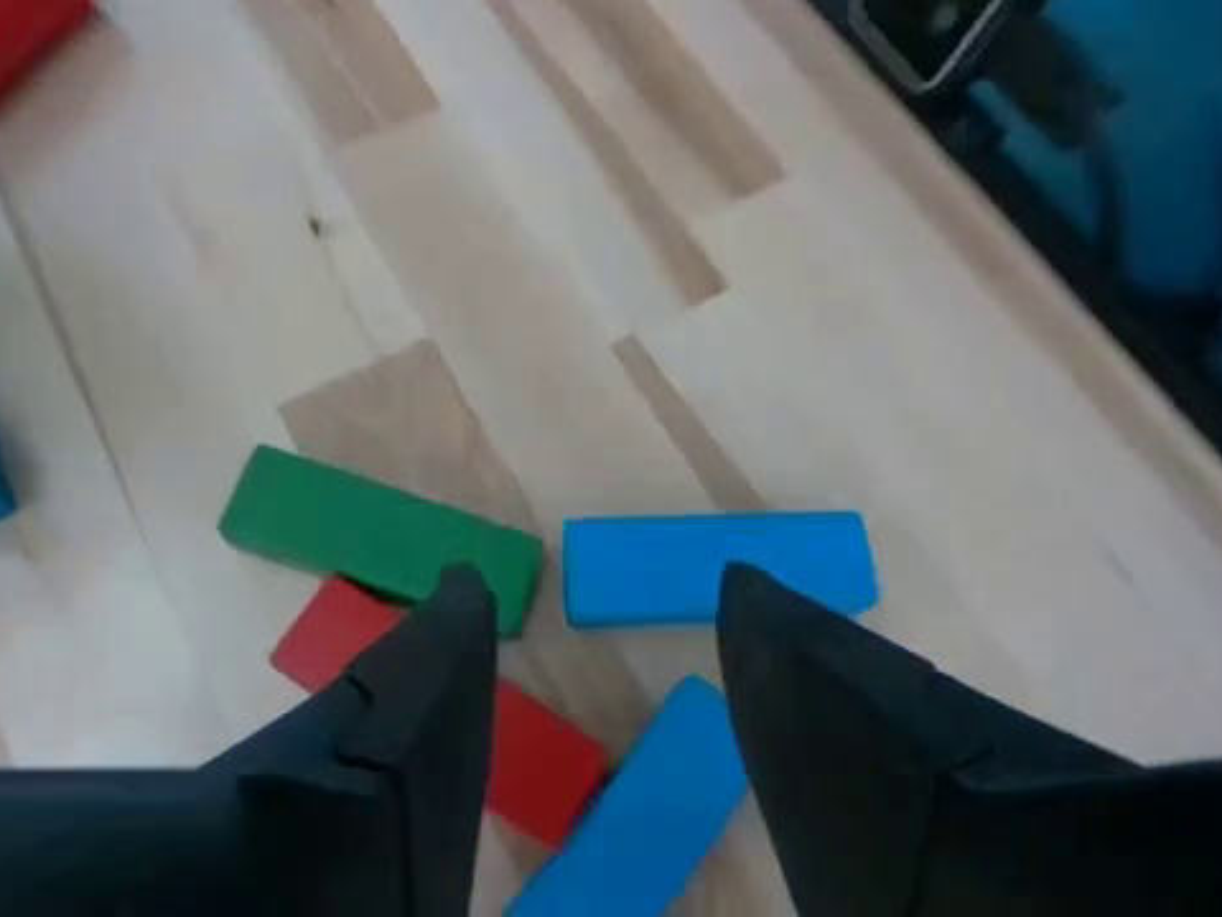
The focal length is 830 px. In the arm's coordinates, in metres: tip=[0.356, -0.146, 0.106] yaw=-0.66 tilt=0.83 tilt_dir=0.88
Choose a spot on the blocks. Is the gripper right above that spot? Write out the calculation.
Blocks: pixel (385, 538)
Where the gripper would land: (564, 722)
Error right in the image ≈ -0.042 m
Error up in the image ≈ 0.041 m
Image right, in the arm's axes = (cos(yaw), sin(yaw)) = (cos(-0.66), sin(-0.66)) = (0.790, -0.613)
Image up, in the arm's axes = (-sin(yaw), cos(yaw)) = (0.613, 0.790)
Move = error right · image right + error up · image up = -0.042 · (0.790, -0.613) + 0.041 · (0.613, 0.790) = (-0.008, 0.058) m
Target = tip + move = (0.356, -0.146) + (-0.008, 0.058) = (0.348, -0.088) m
Distance to move = √((-0.008)² + 0.058²) = 0.059 m
Lined up (within 0.02 m)? 0.059 ≥ 0.02, so no
